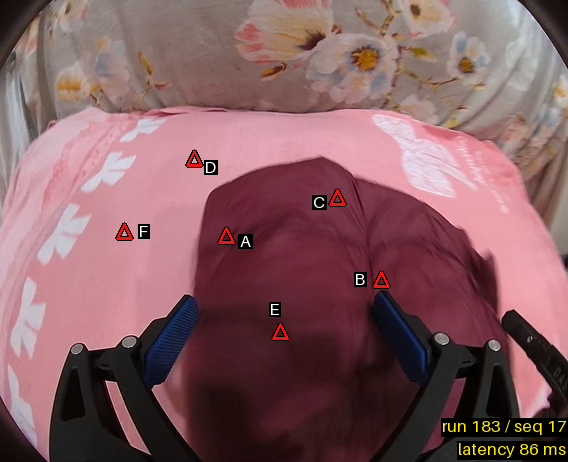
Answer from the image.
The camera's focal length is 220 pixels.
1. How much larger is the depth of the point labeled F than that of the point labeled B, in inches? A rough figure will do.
About 4 inches
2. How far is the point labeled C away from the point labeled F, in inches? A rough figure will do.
About 10 inches
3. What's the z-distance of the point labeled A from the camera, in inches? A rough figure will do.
About 6 inches
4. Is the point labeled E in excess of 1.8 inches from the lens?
Yes
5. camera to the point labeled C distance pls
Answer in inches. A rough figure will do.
About 6 inches
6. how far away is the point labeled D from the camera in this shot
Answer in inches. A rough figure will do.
About 13 inches
